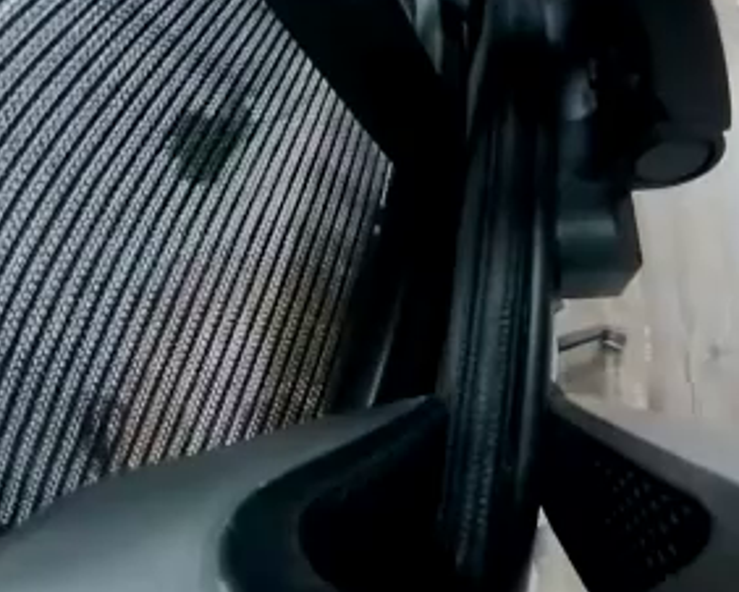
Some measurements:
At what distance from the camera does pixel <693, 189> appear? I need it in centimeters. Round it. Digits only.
72
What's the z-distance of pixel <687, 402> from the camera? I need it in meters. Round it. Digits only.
0.67
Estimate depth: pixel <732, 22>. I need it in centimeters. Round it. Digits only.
64
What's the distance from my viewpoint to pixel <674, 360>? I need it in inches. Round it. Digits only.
28
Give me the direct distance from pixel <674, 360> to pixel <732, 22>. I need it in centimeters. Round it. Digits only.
103
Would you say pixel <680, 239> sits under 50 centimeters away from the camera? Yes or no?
no
